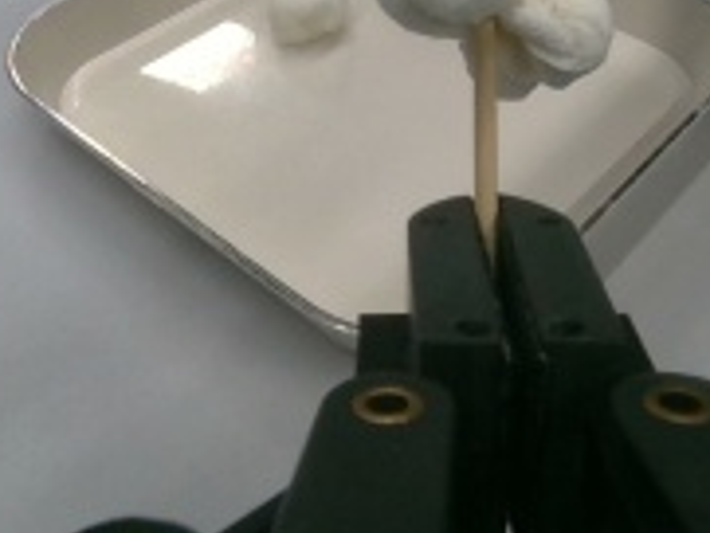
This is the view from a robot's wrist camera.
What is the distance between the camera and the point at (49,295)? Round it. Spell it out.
Nineteen centimetres
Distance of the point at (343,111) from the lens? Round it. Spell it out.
Twenty-two centimetres
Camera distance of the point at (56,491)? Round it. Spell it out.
Sixteen centimetres
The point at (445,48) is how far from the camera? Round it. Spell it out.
Twenty-four centimetres
